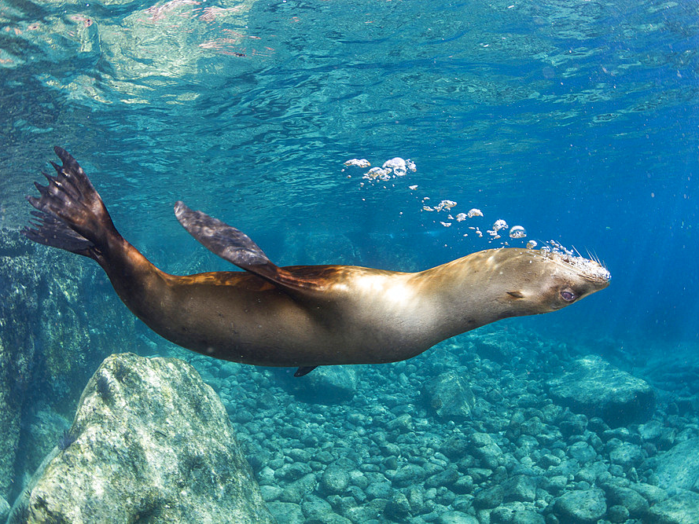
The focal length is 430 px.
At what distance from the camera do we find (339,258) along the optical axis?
2488 centimetres

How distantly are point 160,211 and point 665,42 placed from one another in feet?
86.4

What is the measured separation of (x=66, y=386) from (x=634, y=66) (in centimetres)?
1945

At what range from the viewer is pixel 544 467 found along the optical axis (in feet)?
28.3

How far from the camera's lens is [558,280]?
6.91 feet

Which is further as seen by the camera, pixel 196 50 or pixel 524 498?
pixel 196 50

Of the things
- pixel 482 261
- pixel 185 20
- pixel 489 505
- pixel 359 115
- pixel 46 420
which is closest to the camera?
pixel 482 261

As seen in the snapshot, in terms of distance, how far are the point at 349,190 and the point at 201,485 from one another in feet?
74.2

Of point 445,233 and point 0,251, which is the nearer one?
point 0,251

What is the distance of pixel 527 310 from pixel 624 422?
36.9 ft

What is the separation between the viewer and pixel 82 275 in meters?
14.9

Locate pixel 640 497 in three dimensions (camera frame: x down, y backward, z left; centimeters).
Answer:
(377, -686, -465)

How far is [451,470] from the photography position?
8.00 m

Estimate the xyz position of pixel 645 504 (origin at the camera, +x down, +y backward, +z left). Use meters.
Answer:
(3.85, -6.80, -4.71)

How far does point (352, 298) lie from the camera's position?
2.47 m

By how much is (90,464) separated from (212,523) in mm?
1676

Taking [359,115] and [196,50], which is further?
[359,115]

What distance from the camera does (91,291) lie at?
14.9 meters

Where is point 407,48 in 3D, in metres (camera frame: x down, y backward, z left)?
(-5.66, -11.45, -1.55)

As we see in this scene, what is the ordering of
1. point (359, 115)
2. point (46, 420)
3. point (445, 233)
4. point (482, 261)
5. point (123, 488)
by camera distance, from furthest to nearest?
point (445, 233)
point (359, 115)
point (46, 420)
point (123, 488)
point (482, 261)

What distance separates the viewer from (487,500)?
715cm

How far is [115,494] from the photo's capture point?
4.89 m

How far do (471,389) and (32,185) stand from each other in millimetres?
17923
